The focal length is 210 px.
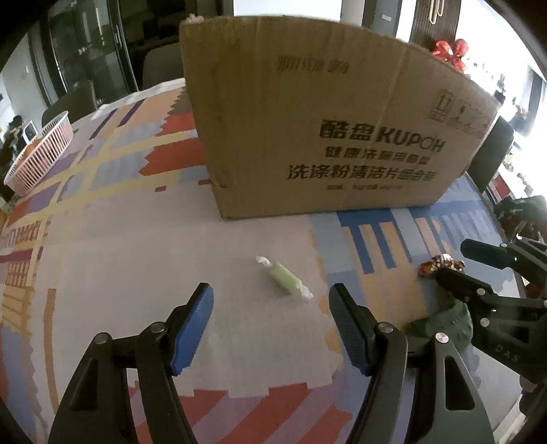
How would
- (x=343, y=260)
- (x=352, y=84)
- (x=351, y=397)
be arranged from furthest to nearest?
(x=343, y=260) > (x=351, y=397) > (x=352, y=84)

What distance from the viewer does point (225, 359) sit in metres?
0.122

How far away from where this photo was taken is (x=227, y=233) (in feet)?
0.564

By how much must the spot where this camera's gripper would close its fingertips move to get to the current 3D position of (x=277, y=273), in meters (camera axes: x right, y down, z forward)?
(0.005, -0.006, 0.014)

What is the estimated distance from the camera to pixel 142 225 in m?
0.176

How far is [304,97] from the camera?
0.085 metres

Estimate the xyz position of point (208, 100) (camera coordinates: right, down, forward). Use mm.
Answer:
(-29, -62, 81)

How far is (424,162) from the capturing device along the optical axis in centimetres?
12.5

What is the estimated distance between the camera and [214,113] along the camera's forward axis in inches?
3.48

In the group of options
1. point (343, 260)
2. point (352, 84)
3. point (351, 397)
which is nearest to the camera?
point (352, 84)

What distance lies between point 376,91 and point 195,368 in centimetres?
20.2

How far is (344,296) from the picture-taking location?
0.098 meters

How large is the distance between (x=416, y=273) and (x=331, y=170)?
4.77 inches

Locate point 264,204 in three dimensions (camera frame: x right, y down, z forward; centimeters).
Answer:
(-0.5, -2.1, 15.9)

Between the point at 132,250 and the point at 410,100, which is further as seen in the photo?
the point at 132,250

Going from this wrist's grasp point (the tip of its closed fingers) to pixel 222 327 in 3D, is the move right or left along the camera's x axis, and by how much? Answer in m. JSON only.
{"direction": "left", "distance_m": 0.034}

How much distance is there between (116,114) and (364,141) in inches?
20.67

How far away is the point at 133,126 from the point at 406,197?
42.5 cm

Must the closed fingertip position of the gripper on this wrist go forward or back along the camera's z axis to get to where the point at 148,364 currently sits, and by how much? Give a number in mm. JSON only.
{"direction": "back", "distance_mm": 78}

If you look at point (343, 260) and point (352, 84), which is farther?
point (343, 260)

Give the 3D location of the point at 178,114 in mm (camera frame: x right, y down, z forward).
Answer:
(-157, -200, 291)

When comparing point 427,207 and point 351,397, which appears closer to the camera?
point 351,397

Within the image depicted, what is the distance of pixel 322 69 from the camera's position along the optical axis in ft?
0.235

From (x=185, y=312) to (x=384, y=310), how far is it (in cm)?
14.0

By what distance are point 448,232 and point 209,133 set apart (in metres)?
0.251

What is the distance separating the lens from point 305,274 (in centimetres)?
15.5

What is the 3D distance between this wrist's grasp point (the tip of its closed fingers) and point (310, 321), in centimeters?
4.0
